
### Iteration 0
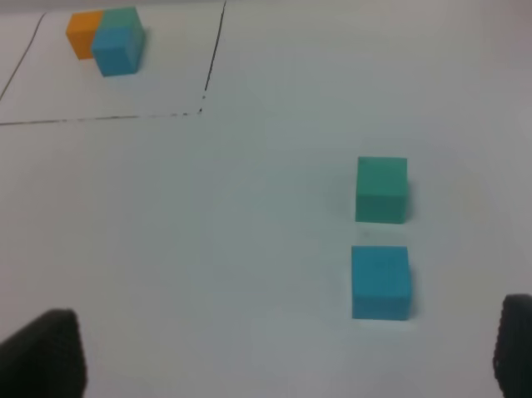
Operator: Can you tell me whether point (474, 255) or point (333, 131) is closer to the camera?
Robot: Point (474, 255)

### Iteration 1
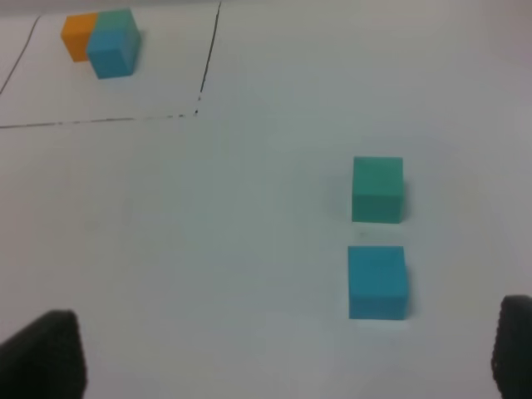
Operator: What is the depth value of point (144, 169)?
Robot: Around 19.3in
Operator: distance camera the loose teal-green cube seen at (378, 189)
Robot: Around 15.8in
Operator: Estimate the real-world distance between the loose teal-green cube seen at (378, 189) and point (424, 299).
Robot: Around 3.5in

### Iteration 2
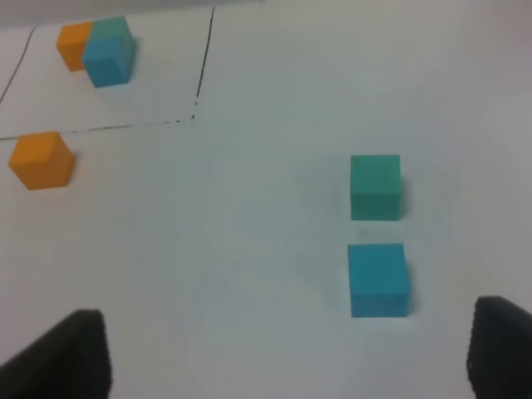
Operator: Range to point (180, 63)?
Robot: Around 23.7in
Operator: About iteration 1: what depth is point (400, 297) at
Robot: Around 13.6in
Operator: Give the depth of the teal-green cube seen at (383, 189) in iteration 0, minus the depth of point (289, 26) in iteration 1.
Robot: -8.6in

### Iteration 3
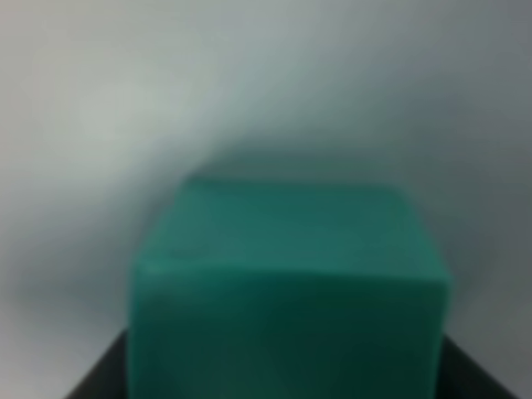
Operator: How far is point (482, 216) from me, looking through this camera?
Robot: Around 4.7in
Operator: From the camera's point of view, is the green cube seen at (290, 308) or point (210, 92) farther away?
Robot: Point (210, 92)
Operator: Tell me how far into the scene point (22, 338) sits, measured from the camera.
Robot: Around 4.9in
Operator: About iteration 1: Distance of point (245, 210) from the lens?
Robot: Around 17.6in
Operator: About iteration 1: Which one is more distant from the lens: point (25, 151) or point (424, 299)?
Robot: Point (25, 151)
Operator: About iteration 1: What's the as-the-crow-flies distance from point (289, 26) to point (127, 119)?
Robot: Around 9.1in
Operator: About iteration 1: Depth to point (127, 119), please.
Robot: Around 21.3in
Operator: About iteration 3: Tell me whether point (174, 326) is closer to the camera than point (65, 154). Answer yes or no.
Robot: Yes
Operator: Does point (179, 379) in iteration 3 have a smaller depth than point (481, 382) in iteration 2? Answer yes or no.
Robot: Yes
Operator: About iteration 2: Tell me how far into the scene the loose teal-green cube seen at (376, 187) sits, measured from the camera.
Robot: Around 15.9in
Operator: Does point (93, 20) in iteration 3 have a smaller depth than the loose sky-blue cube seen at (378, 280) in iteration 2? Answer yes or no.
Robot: Yes
